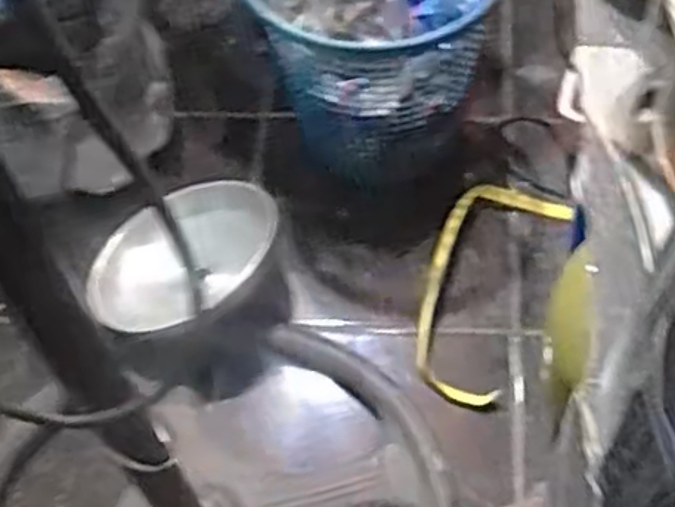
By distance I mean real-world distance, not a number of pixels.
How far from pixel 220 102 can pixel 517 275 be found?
1.492 feet

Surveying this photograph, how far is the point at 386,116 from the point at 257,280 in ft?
0.718

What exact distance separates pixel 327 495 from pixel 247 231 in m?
0.341

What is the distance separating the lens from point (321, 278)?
1019mm

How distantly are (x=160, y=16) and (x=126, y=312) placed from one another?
19.64 inches

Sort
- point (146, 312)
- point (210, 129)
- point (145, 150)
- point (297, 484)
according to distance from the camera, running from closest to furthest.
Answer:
1. point (297, 484)
2. point (146, 312)
3. point (145, 150)
4. point (210, 129)

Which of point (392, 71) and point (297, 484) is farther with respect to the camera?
point (392, 71)

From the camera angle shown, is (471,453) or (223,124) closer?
(471,453)

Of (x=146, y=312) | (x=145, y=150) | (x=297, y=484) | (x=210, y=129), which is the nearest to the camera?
(x=297, y=484)

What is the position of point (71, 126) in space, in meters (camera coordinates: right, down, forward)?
(-0.280, -0.134, 1.002)

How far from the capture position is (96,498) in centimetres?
87.7

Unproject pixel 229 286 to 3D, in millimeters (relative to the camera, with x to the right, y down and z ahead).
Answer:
(-112, 35, 967)

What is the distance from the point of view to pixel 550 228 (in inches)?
40.56

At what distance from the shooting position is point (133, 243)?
3.405 ft

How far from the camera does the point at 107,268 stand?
1018 mm

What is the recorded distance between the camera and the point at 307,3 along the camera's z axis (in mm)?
964

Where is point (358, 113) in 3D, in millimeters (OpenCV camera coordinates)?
(23, -147, 961)

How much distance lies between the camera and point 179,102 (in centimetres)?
118.9

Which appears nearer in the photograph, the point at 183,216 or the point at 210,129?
the point at 183,216

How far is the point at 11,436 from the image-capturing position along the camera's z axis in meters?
0.935

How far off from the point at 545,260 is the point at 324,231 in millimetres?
265

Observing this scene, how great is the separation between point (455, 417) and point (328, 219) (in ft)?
1.013

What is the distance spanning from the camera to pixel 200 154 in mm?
1159
